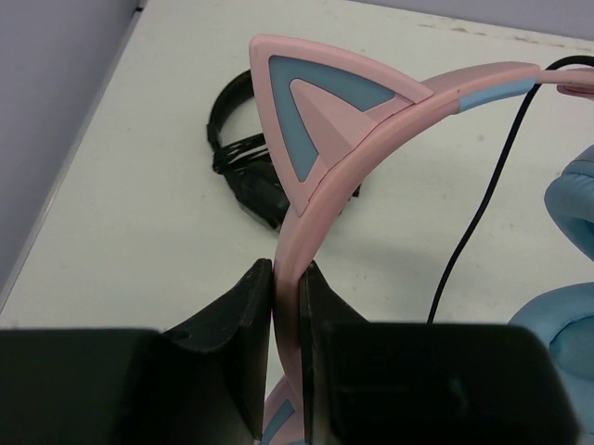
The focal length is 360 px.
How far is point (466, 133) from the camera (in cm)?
41.2
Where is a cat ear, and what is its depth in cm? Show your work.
Location: (322, 95)
Edge pixels: (258, 35), (358, 145)
Size in pixels = sqrt((358 - 258)^2 + (145 - 35)^2) = 149 px
Real size: about 4.3 cm
Depth = focal length * real size / size in pixels = 360 * 4.3 / 149 = 10.4 cm
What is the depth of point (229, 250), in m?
0.397
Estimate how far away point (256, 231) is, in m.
0.400
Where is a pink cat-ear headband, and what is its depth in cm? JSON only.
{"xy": [337, 110], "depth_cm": 10.7}
